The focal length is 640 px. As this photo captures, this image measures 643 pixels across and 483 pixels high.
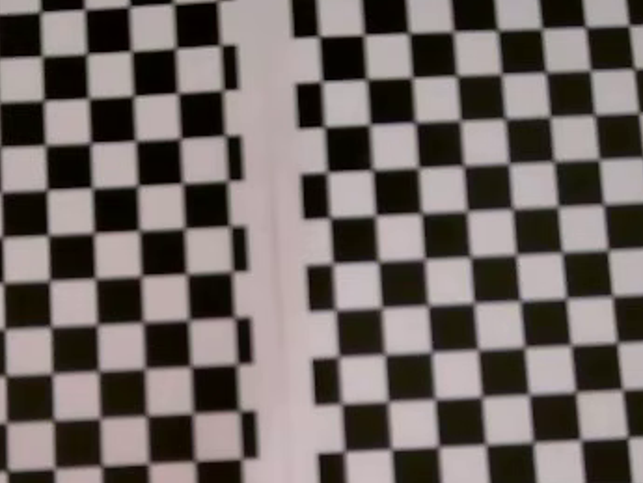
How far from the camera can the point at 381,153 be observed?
0.355ft

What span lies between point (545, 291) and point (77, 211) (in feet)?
0.247

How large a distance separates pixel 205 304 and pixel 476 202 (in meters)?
0.046

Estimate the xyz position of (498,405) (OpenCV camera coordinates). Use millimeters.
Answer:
(28, 26, 104)

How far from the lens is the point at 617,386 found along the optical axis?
0.353 ft

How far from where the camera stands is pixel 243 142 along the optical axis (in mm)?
105

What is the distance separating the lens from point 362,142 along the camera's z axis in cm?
10.8

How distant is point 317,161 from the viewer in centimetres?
10.6

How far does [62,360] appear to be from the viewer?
3.72 inches

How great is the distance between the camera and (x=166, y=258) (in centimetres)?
10.0

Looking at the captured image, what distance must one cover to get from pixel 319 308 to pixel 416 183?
0.025m

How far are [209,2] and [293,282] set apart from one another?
4.7cm

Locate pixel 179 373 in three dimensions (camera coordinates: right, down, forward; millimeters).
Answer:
(-22, 20, 97)

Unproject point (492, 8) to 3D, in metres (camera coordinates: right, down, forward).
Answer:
(0.027, -0.037, 0.115)

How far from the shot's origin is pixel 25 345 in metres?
0.094

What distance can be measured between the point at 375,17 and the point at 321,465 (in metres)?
0.072

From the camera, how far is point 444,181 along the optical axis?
4.29 inches

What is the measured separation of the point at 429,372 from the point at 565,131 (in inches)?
1.76
